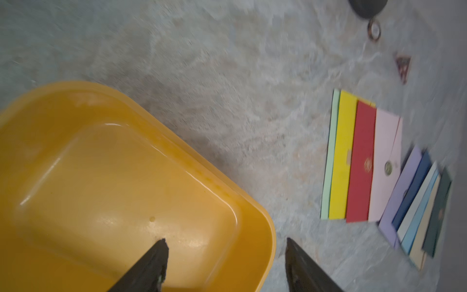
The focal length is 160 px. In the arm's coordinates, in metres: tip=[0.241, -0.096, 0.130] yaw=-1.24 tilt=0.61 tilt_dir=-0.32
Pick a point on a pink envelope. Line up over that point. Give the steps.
Pink envelope: at (388, 127)
Going straight down, the gripper lands at: (190, 195)
Offset right in the picture ≈ 0.424 m
Offset up in the picture ≈ 0.100 m
Picture right, in the arm's axes = (cos(yaw), sin(yaw)) = (cos(-1.24), sin(-1.24)) = (0.325, -0.946)
Picture up, in the arm's axes = (-sin(yaw), cos(yaw)) = (0.946, 0.325)
Move = offset right × picture right + offset up × picture up = 0.424 × (0.325, -0.946) + 0.100 × (0.946, 0.325) = (0.232, -0.369) m
New position = tip + move = (0.241, -0.096) + (0.232, -0.369) = (0.473, -0.465) m
Distance to move = √(0.232² + (-0.369)²) = 0.436 m
Lined up before the move (within 0.02 m)? 0.436 ≥ 0.02, so no
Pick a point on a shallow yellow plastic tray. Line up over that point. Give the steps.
Shallow yellow plastic tray: at (106, 186)
Going straight down, the gripper lands at: (190, 195)
Offset right in the picture ≈ -0.088 m
Offset up in the picture ≈ 0.018 m
Picture right, in the arm's axes = (cos(yaw), sin(yaw)) = (cos(-1.24), sin(-1.24)) = (0.325, -0.946)
Picture up, in the arm's axes = (-sin(yaw), cos(yaw)) = (0.946, 0.325)
Move = offset right × picture right + offset up × picture up = -0.088 × (0.325, -0.946) + 0.018 × (0.946, 0.325) = (-0.012, 0.089) m
New position = tip + move = (0.241, -0.096) + (-0.012, 0.089) = (0.229, -0.007) m
Distance to move = √((-0.012)² + 0.089²) = 0.090 m
Lined up before the move (within 0.02 m)? 0.090 ≥ 0.02, so no
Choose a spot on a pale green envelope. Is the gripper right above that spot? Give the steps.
Pale green envelope: at (336, 95)
Going straight down, the gripper lands at: (190, 195)
Offset right in the picture ≈ 0.260 m
Offset up in the picture ≈ 0.144 m
Picture right, in the arm's axes = (cos(yaw), sin(yaw)) = (cos(-1.24), sin(-1.24)) = (0.325, -0.946)
Picture up, in the arm's axes = (-sin(yaw), cos(yaw)) = (0.946, 0.325)
Move = offset right × picture right + offset up × picture up = 0.260 × (0.325, -0.946) + 0.144 × (0.946, 0.325) = (0.221, -0.199) m
New position = tip + move = (0.241, -0.096) + (0.221, -0.199) = (0.462, -0.295) m
Distance to move = √(0.221² + (-0.199)²) = 0.297 m
Lined up (within 0.02 m)? 0.297 ≥ 0.02, so no
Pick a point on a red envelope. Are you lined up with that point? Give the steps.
Red envelope: at (365, 119)
Going straight down, the gripper lands at: (190, 195)
Offset right in the picture ≈ 0.345 m
Offset up in the picture ≈ 0.111 m
Picture right, in the arm's axes = (cos(yaw), sin(yaw)) = (cos(-1.24), sin(-1.24)) = (0.325, -0.946)
Picture up, in the arm's axes = (-sin(yaw), cos(yaw)) = (0.946, 0.325)
Move = offset right × picture right + offset up × picture up = 0.345 × (0.325, -0.946) + 0.111 × (0.946, 0.325) = (0.217, -0.290) m
New position = tip + move = (0.241, -0.096) + (0.217, -0.290) = (0.458, -0.386) m
Distance to move = √(0.217² + (-0.290)²) = 0.362 m
Lined up (within 0.02 m)? 0.362 ≥ 0.02, so no
